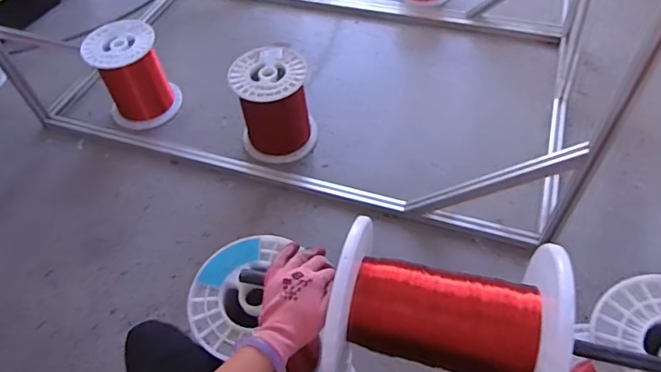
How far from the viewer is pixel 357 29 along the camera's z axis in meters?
1.65

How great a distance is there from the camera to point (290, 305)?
1.809ft

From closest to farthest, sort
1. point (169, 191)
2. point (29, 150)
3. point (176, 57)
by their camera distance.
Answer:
point (169, 191), point (29, 150), point (176, 57)

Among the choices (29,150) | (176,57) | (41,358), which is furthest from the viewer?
(176,57)

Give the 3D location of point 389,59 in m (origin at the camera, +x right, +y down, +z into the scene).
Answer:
(0.194, -0.414, 1.573)

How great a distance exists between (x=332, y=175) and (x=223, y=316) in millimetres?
725

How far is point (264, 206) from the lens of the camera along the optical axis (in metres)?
1.20

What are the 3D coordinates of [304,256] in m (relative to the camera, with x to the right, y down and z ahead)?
(-0.033, 0.088, 0.605)

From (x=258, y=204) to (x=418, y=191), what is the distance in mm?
415

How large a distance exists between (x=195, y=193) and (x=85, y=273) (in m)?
0.32

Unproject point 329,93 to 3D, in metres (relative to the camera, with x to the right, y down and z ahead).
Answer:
(-0.003, -0.288, 1.490)

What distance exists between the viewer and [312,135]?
4.469ft

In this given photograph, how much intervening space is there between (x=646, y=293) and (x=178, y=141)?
1181 millimetres

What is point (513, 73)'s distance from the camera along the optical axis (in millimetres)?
1495

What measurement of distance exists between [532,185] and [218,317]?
2.926 ft

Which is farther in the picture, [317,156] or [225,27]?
[225,27]

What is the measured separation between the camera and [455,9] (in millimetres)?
1712

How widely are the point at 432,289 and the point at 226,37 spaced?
4.437 ft

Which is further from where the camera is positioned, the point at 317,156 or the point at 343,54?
the point at 343,54

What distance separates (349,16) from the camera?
168.1cm

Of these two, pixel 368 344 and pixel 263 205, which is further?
pixel 263 205

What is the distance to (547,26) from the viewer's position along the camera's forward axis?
1566 mm

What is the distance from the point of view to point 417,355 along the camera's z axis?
0.54 m
